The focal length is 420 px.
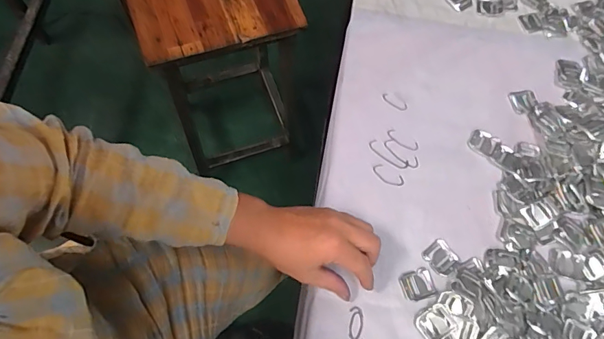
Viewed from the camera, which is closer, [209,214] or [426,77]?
[209,214]

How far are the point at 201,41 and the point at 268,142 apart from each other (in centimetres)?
48.4

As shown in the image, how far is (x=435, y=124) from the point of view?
0.523 meters

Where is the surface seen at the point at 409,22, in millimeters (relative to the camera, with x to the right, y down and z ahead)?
(148, -204, 583)

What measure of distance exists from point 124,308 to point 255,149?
2.657 ft

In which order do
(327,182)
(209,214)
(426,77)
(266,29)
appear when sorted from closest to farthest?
(209,214) → (327,182) → (426,77) → (266,29)

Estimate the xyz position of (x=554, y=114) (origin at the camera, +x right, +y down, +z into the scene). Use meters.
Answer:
(0.318, -0.070, 0.531)

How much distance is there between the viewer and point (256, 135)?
4.926 ft

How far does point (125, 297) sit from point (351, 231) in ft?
0.778

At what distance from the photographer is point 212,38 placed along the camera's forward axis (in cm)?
76.0

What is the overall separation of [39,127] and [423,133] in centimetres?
40.5

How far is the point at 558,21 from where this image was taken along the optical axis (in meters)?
0.595

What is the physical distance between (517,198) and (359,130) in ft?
0.653

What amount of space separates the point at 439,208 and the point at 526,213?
0.100 metres

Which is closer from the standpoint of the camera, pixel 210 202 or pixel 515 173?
pixel 210 202

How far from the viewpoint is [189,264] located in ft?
1.831

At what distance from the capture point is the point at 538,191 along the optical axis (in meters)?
0.489

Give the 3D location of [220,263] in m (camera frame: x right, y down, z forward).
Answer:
(-0.114, 0.133, 0.592)

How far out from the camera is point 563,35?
0.588m

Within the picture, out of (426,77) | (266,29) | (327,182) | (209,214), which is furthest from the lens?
(266,29)

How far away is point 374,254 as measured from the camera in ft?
1.372

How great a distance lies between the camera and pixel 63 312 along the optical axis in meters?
0.287

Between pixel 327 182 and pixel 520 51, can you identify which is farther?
pixel 520 51
